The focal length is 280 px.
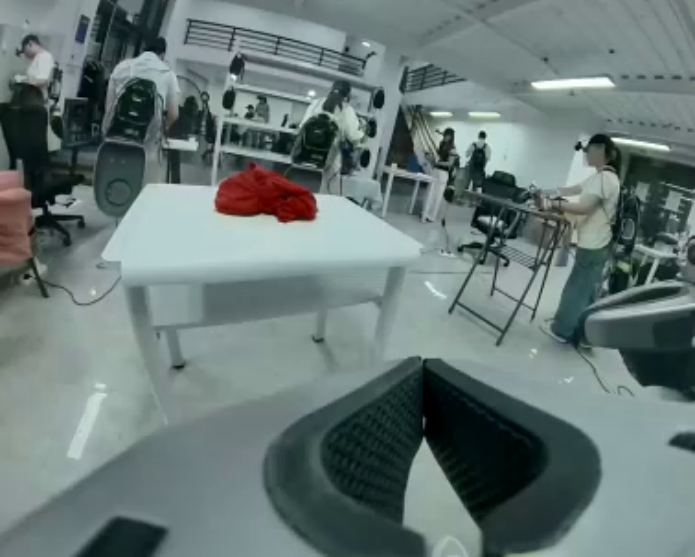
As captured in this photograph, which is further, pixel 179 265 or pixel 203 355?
pixel 203 355

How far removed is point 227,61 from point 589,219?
10003 mm

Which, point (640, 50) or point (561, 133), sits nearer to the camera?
point (640, 50)

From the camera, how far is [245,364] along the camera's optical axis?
4.379 ft

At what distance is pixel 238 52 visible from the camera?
2.627 meters

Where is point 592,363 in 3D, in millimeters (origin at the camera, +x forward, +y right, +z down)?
(1479, 1656, 694)

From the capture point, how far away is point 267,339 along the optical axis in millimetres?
1514

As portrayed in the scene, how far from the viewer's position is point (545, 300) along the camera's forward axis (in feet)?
7.599

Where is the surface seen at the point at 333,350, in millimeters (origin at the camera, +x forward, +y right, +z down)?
(1518, -79, 382)

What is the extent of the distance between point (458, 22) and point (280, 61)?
7.522 ft

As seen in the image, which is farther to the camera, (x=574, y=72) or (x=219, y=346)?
(x=574, y=72)

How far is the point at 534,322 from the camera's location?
1.955 meters

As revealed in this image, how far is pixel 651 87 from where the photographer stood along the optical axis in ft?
4.916

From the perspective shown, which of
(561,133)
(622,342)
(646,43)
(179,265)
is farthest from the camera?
(561,133)

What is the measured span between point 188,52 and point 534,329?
35.246ft

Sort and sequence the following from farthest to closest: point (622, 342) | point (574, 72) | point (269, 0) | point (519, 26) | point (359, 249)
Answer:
point (269, 0)
point (574, 72)
point (519, 26)
point (359, 249)
point (622, 342)

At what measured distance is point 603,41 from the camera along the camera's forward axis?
139.1 cm

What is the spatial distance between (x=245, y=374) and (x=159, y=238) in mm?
876

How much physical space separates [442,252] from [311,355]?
2.247 meters

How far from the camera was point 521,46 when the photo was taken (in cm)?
224.6

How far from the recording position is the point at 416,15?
2544mm

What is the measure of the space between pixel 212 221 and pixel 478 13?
11.030ft

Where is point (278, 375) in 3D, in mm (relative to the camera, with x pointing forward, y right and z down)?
(1313, -324, 451)
